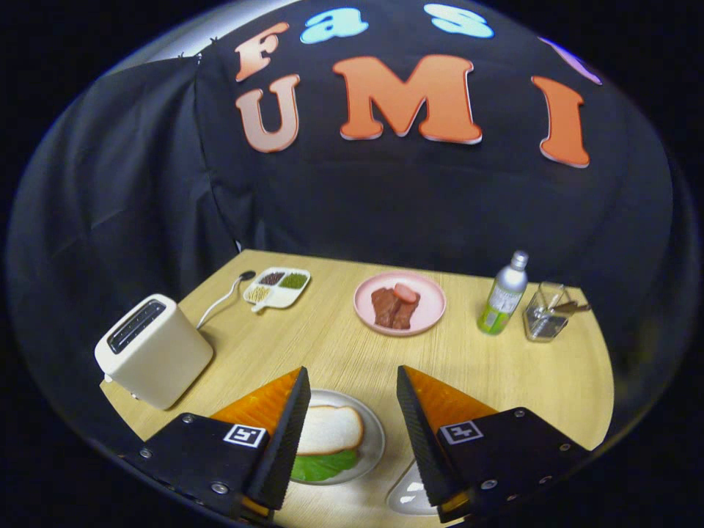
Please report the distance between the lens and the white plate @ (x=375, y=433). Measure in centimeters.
about 24.4 cm

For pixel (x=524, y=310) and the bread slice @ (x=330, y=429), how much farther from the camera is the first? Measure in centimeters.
about 16.4 cm

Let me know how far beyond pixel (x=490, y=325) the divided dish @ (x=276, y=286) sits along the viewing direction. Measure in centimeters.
about 20.1 cm

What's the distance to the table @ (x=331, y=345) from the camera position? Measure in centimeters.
about 41.9 cm

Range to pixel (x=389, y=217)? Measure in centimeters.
about 67.3 cm

